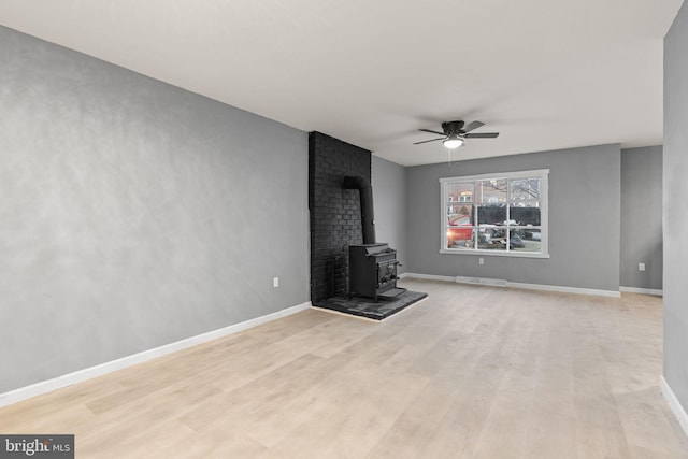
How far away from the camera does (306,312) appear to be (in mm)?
4293

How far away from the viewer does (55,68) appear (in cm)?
231

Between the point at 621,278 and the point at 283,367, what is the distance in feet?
19.7

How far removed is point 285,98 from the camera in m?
3.31

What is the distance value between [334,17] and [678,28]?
208 cm

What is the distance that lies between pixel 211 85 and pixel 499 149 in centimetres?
466

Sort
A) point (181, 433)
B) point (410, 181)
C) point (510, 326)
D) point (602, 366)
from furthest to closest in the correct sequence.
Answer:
point (410, 181) → point (510, 326) → point (602, 366) → point (181, 433)

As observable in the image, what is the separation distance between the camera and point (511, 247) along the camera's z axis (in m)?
6.14

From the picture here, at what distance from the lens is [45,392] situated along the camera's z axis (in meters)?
2.23

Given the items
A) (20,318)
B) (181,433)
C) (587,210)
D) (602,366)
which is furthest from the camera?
(587,210)

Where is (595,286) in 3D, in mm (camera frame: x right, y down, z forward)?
(4101, 931, 5324)

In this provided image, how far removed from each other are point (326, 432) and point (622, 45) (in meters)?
3.26

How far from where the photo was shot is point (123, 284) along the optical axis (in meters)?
2.63

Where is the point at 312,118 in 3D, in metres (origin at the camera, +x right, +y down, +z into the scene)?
(-0.39, -1.35, 3.96)

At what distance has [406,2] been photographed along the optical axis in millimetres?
1884

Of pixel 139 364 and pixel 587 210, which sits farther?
pixel 587 210

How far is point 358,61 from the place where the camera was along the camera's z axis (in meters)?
2.58

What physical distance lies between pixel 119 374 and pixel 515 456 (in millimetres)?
2733

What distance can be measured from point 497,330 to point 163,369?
327cm

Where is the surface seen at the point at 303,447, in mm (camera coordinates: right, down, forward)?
(-207, 1123, 1677)

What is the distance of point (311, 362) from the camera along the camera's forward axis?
2725 mm

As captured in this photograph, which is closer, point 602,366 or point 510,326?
point 602,366
